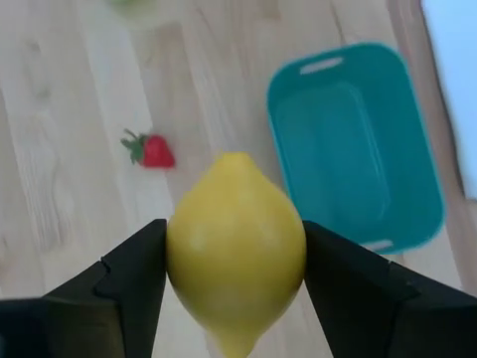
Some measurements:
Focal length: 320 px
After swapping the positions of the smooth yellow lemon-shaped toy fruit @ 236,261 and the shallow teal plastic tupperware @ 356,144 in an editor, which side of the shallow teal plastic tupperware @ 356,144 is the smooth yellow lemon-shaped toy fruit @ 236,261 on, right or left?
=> right
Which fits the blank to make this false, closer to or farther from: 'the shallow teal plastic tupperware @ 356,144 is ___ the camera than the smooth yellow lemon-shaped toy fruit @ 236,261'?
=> closer to
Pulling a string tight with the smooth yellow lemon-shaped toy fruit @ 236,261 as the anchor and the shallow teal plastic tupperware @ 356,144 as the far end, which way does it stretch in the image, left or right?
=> right
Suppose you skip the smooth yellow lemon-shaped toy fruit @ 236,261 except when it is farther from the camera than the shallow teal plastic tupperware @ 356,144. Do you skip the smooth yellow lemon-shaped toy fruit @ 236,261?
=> yes
